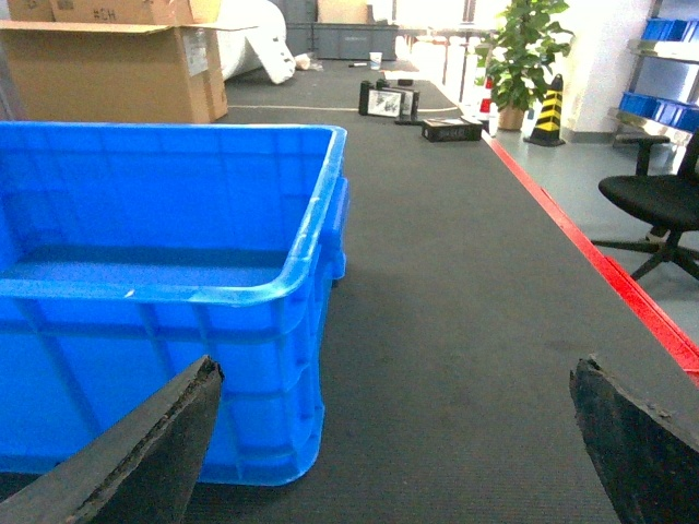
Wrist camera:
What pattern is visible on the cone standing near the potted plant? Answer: Black and yellow stripes
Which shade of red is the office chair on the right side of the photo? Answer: The office chair is not red; it is black.
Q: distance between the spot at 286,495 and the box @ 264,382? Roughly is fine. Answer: It's about 10 centimetres.
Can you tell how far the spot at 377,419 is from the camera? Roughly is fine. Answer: Roughly 36 centimetres.
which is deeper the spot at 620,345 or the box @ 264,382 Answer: The spot at 620,345 is more distant.
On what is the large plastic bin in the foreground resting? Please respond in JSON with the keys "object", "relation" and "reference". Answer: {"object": "large plastic bin", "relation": "on", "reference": "dark grey surface"}
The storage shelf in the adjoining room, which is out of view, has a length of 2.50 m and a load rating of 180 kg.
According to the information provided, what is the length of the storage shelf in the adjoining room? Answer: The storage shelf in the adjoining room has a length of 2.50 m.
